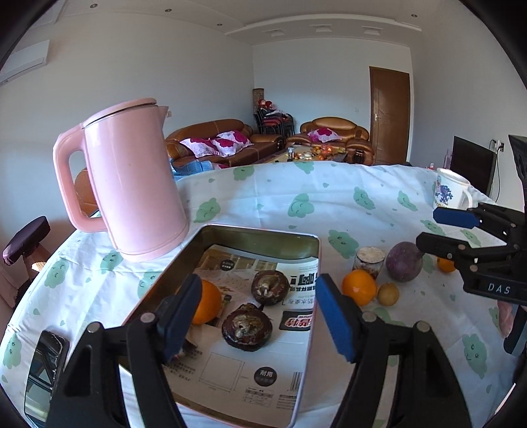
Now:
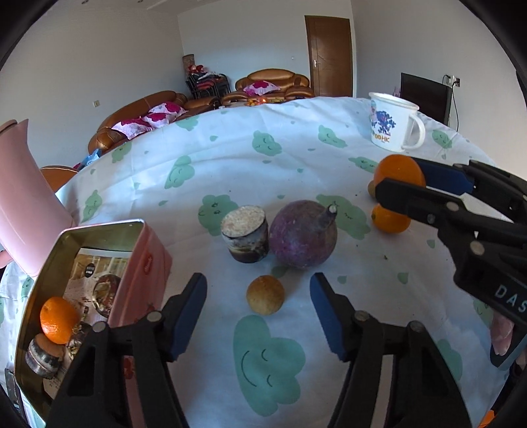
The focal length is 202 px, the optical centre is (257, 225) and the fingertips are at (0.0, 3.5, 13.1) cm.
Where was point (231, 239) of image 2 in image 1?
[362, 262]
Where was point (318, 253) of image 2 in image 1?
[412, 273]
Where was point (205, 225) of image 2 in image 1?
[337, 250]
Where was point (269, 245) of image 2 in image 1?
[381, 270]
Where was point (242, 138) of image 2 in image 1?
[346, 190]
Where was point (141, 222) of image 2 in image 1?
[314, 236]
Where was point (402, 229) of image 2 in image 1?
[453, 270]
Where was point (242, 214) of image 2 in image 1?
[372, 251]
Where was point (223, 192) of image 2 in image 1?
[343, 230]
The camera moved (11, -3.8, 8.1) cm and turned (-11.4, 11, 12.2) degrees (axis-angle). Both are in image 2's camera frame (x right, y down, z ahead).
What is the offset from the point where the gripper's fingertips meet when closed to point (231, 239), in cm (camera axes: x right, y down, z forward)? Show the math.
Match in image 1: (362, 262)
Lens distortion: too large to triangulate
Depth by eye ≈ 14.2 cm
Right of the camera = (x − centre x) × depth / focal length = (231 − 257) × 14.2 / 202 = -1.8 cm
Down from the camera = (y − centre y) × depth / focal length = (239 − 225) × 14.2 / 202 = 1.0 cm
From the fingertips = (right, down, depth) − fingertips = (-1.8, 1.0, 14.2) − (0.0, 3.5, 13.1) = (-1.8, -2.5, 1.1) cm
Between the fingers? no
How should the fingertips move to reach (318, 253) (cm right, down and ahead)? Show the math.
Match in image 1: (412, 273)
Lens distortion: too large to triangulate
Depth by eye ≈ 12.9 cm
Right of the camera ≈ 4.0 cm
Down from the camera ≈ 1.9 cm
From the fingertips = (right, down, depth) − fingertips = (4.0, 1.9, 12.9) − (0.0, 3.5, 13.1) = (4.0, -1.6, -0.2) cm
Between the fingers? maybe
